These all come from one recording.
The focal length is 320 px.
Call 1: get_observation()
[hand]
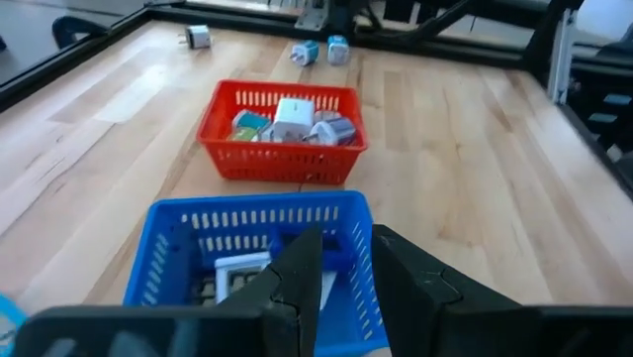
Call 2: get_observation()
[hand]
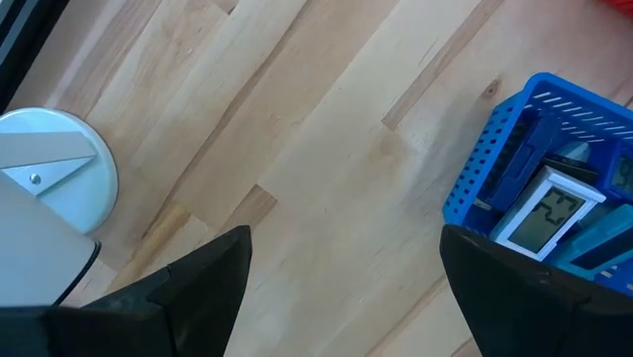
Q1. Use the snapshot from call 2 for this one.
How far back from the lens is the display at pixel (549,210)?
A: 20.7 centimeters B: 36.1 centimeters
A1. A

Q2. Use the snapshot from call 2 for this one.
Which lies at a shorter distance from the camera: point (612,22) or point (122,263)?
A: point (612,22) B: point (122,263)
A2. A

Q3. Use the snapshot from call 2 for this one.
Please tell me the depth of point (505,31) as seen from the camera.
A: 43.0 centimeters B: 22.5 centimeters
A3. B

